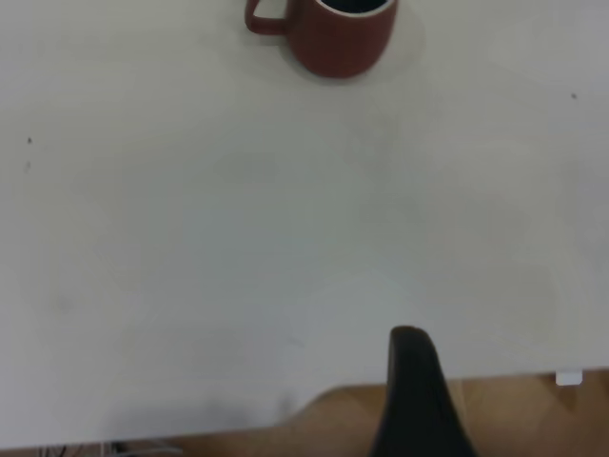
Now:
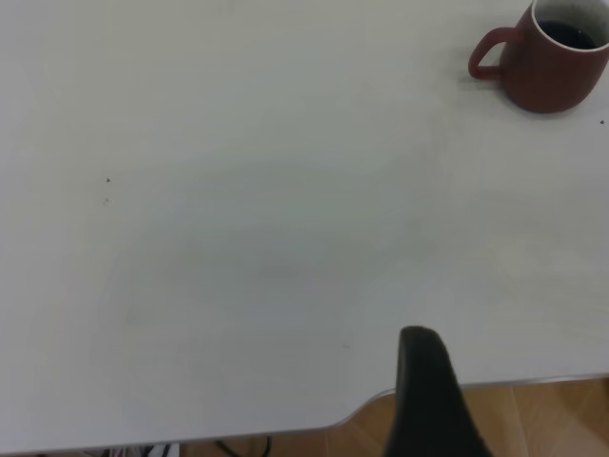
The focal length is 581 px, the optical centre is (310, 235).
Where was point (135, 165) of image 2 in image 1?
[58, 122]
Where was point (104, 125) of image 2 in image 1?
[20, 70]
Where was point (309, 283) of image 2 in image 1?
[258, 268]
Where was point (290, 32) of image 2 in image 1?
out of view
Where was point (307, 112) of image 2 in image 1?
[261, 65]
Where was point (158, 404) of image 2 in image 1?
[91, 401]
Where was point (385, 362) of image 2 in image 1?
[336, 356]
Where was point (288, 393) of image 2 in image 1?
[233, 389]
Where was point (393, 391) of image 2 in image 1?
[342, 386]
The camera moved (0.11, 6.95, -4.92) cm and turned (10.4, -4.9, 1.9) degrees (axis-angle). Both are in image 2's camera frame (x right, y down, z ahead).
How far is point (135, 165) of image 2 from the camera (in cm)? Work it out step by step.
In image 1: (58, 122)
Lens distortion: small
With the camera's turn undone = (58, 122) rotated by (-10.4, 4.9, -1.9) degrees = (117, 238)
Disparity in y = 238 - 165 = 73 px
Pixels from centre = 238 - 235 = 3 px
Depth = (focal length × move down - pixels from centre × move ahead) / disparity = (581 × 6.95 - 3 × (-4.92)) / 73 = (4037.95 - (-14.76)) / 73 = 4052.71 / 73 = 55.5 cm
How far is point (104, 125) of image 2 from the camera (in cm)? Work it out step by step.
In image 1: (20, 70)
Lens distortion: small
With the camera's turn undone = (20, 70) rotated by (-10.4, 4.9, -1.9) degrees = (84, 192)
Disparity in y = 192 - 125 = 67 px
Pixels from centre = 192 - 235 = -43 px
Depth = (focal length × move down - pixels from centre × move ahead) / disparity = (581 × 6.95 - (-43) × (-4.92)) / 67 = (4037.95 - 211.56) / 67 = 3826.39 / 67 = 57.1 cm
